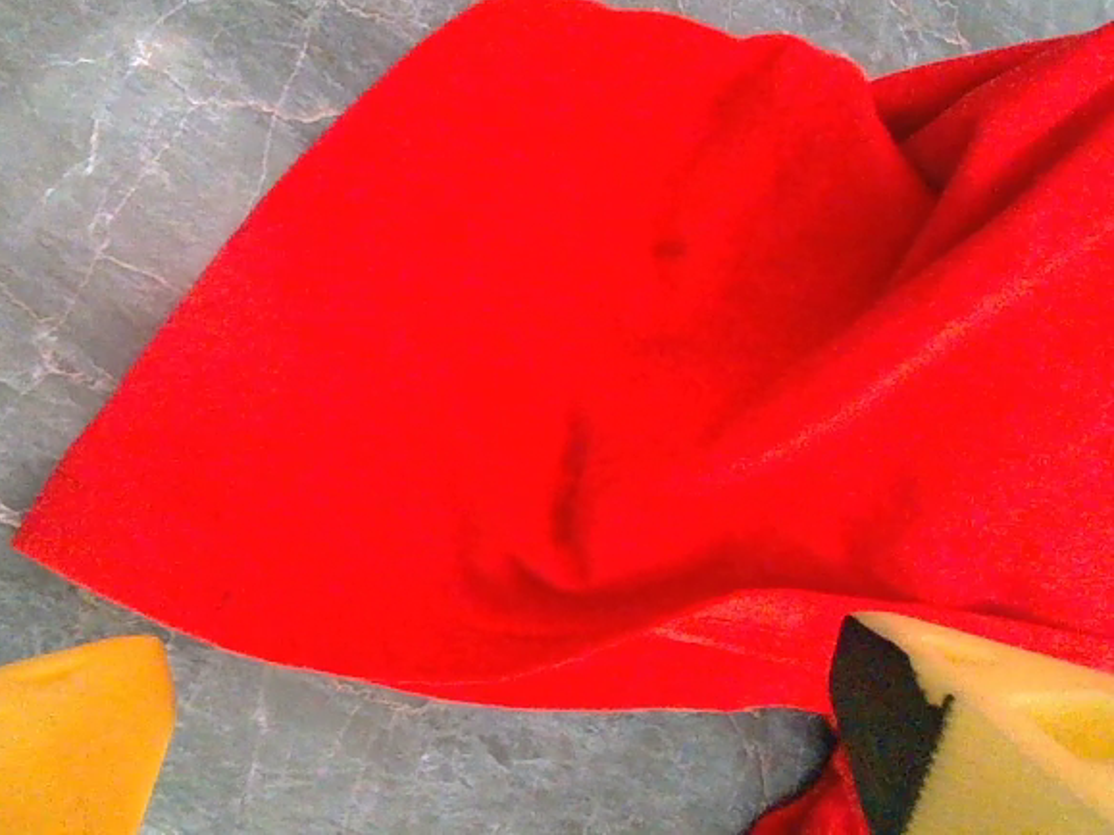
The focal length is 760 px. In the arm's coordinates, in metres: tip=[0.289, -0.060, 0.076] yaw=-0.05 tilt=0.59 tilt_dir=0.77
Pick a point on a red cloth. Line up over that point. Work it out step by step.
Red cloth: at (649, 345)
Where the gripper would land: (372, 542)
Error right in the picture ≈ 0.061 m
Error up in the picture ≈ 0.038 m
Picture right, in the arm's axes = (cos(yaw), sin(yaw)) = (cos(-0.05), sin(-0.05)) = (0.999, -0.050)
Picture up, in the arm's axes = (-sin(yaw), cos(yaw)) = (0.050, 0.999)
Move = error right · picture right + error up · picture up = 0.061 · (0.999, -0.050) + 0.038 · (0.050, 0.999) = (0.063, 0.035) m
Target = tip + move = (0.289, -0.060) + (0.063, 0.035) = (0.352, -0.025) m
Distance to move = √(0.063² + 0.035²) = 0.072 m
Already lined up (within 0.02 m)? 0.072 ≥ 0.02, so no
